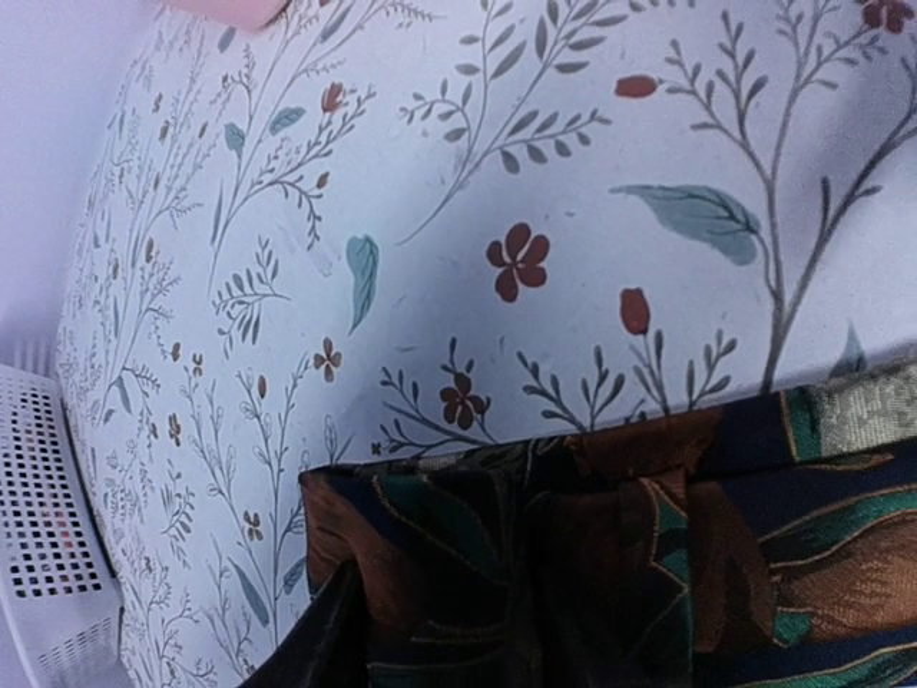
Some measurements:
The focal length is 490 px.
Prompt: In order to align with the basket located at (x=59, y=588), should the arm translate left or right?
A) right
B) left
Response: B

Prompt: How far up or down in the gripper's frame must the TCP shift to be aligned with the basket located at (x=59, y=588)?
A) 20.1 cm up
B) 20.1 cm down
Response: B

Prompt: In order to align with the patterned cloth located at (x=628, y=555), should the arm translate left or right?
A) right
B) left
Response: A

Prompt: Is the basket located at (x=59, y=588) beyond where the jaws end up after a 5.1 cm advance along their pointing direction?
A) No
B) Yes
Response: B

